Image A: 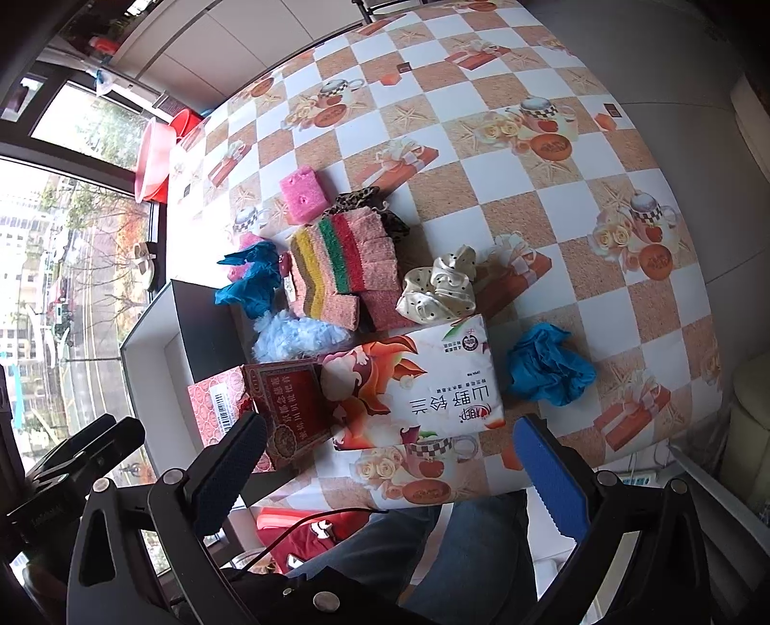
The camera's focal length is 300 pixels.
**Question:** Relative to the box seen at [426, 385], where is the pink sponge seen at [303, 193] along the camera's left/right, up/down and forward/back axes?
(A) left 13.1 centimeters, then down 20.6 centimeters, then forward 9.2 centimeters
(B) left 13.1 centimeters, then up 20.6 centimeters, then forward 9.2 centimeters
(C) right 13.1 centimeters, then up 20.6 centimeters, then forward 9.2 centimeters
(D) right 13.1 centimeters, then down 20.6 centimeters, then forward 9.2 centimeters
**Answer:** (B)

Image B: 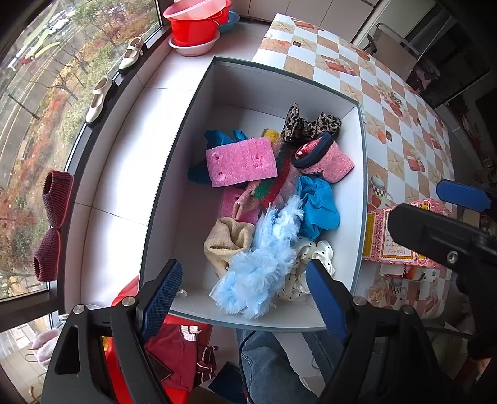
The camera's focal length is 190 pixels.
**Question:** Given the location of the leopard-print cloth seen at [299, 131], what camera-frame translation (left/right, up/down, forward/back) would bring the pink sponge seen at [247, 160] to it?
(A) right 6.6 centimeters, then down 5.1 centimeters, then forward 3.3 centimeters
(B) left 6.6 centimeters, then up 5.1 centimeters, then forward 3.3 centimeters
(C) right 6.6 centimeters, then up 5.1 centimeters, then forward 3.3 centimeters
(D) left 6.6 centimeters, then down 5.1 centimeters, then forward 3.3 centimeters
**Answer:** (C)

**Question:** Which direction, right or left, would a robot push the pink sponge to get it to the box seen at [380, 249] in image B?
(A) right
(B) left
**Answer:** (A)

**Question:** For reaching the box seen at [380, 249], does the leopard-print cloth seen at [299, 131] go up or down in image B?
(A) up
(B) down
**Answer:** (B)

